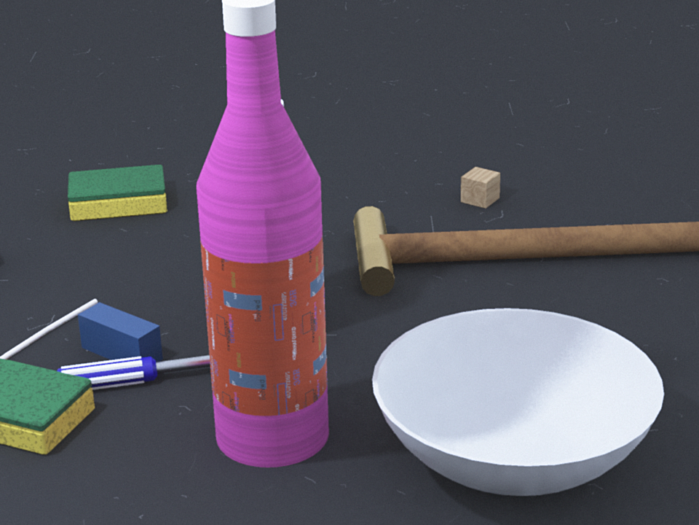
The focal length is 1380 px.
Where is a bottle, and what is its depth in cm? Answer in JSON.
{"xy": [262, 260], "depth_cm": 83.1}
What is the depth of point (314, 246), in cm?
84.9
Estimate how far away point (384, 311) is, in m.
1.08
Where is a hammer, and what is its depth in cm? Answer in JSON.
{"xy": [504, 244], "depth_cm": 113.4}
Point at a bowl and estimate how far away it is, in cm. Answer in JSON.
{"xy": [517, 398], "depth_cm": 95.2}
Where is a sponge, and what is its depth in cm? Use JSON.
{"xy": [116, 192], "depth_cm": 122.5}
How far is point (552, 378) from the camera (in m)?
0.95
